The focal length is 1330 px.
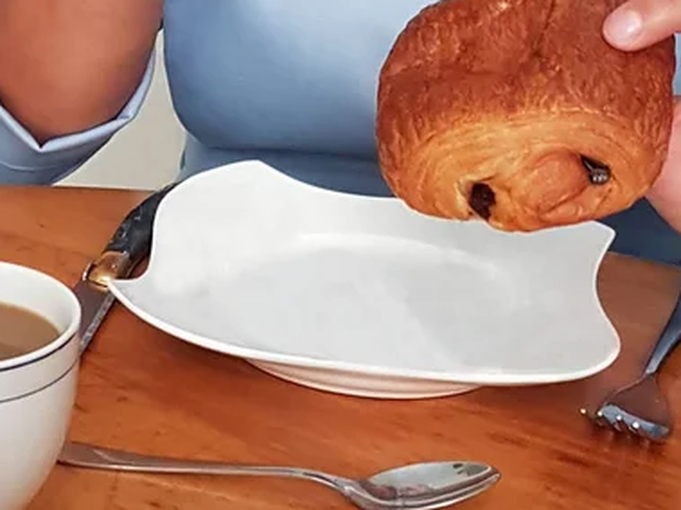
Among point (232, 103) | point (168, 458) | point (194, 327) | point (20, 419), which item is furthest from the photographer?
point (232, 103)

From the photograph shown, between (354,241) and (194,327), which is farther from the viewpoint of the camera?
(354,241)

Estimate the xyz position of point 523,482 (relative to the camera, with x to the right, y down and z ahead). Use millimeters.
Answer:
(88, 110, 650)

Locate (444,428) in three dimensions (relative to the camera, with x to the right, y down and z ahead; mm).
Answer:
(54, 90, 696)

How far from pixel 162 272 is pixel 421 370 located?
0.19 metres

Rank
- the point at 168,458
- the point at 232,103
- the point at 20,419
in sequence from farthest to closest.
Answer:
the point at 232,103
the point at 168,458
the point at 20,419

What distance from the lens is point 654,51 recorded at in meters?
0.73

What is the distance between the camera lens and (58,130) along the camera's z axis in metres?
1.01

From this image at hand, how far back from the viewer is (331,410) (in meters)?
0.70

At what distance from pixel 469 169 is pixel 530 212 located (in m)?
0.04

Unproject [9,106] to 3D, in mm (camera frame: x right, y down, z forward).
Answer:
(-251, -113, 1002)

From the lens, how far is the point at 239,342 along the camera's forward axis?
744 millimetres

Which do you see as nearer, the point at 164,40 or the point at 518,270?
the point at 518,270

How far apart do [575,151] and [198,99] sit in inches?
18.4

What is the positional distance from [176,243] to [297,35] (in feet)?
0.90

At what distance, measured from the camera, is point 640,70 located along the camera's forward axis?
0.71m

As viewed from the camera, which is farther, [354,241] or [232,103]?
[232,103]

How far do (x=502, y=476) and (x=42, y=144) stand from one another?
51cm

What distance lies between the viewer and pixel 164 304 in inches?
30.2

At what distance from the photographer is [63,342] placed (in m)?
0.53

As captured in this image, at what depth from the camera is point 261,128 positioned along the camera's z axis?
1074mm

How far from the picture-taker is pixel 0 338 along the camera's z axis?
0.56 m

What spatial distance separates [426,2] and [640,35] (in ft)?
1.10
